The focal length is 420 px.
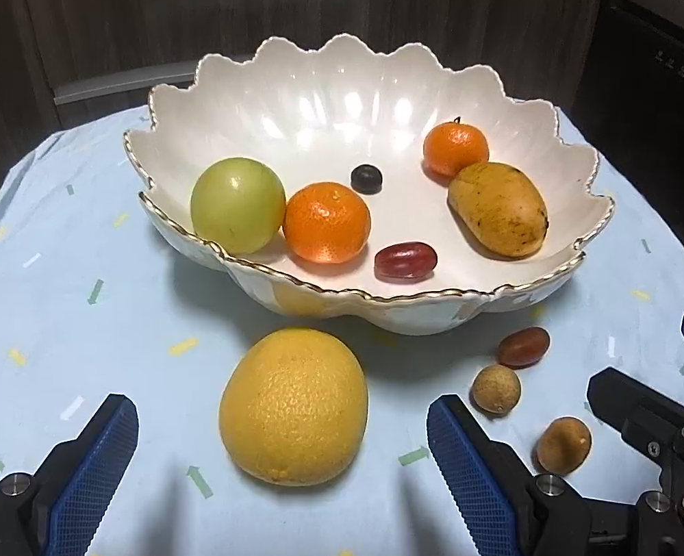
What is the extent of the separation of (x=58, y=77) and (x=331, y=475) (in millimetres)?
725

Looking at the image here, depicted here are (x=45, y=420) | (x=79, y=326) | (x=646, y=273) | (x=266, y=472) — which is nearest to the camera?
(x=266, y=472)

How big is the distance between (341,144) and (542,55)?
2.051ft

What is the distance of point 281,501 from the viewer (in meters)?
0.146

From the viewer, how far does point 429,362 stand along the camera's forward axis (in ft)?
0.648

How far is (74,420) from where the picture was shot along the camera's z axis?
6.03 inches

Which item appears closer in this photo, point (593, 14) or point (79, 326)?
point (79, 326)

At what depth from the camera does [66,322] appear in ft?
0.609

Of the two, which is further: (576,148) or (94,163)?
(94,163)

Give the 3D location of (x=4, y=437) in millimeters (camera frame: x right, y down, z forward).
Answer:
(-153, 75, 138)

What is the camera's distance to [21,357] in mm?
167

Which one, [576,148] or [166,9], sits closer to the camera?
[576,148]

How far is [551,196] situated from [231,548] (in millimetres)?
259

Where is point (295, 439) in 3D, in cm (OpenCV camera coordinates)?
(-1.4, 5.1, 12.5)

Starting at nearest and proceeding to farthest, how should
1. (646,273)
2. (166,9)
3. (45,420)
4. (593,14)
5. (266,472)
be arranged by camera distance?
(266,472)
(45,420)
(646,273)
(166,9)
(593,14)

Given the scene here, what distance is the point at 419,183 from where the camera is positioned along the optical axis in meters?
0.285

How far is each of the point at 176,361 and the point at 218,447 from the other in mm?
48

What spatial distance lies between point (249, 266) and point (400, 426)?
96 millimetres

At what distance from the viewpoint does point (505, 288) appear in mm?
154

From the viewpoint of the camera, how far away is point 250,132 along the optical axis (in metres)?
0.291

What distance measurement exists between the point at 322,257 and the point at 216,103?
0.152 m

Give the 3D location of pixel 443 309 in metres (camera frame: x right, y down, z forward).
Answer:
(0.035, 0.011, 0.143)

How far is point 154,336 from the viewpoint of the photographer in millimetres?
190
